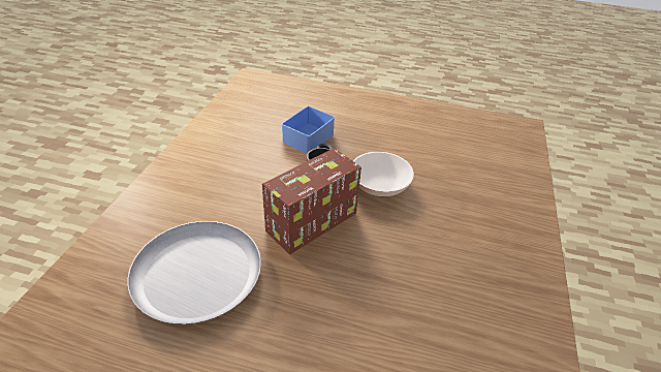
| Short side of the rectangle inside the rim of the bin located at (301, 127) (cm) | 8.5 |
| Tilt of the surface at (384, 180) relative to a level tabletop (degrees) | 1 |
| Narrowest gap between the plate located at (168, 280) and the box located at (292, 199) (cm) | 4.3 |
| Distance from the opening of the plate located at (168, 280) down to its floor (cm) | 1.9 |
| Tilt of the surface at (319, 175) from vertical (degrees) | 90 |
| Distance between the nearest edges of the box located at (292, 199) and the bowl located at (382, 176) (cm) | 3.8 |
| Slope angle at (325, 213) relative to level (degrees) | 90 |
